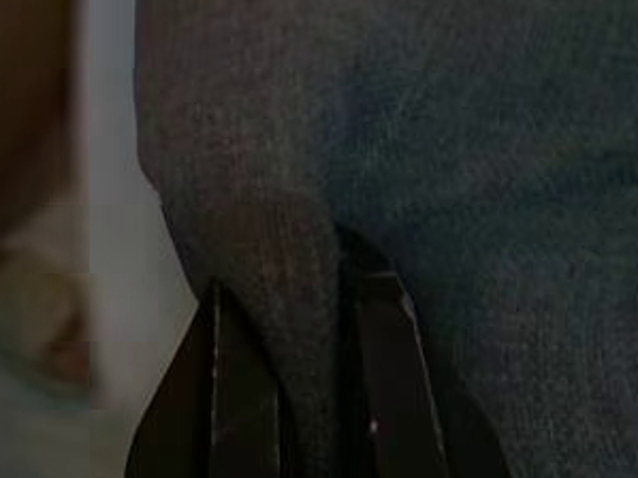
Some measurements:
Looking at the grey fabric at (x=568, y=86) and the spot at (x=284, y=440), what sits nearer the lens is the spot at (x=284, y=440).
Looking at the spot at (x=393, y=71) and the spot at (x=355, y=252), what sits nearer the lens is the spot at (x=355, y=252).
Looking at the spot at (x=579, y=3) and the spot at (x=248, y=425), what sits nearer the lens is the spot at (x=248, y=425).
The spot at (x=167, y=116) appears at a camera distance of 3.9 inches.
